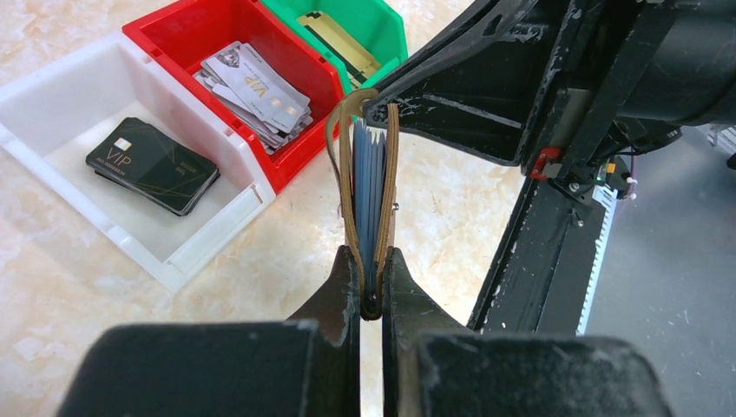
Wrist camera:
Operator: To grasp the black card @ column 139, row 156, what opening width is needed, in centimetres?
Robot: Close to 5.5 centimetres.
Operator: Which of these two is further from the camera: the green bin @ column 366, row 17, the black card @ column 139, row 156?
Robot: The green bin is farther.
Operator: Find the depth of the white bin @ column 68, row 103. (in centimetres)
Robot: 30.3 centimetres or so.
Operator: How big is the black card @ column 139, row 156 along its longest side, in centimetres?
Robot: Around 9.1 centimetres long.
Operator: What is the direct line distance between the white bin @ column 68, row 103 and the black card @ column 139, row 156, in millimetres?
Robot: roughly 65 millimetres
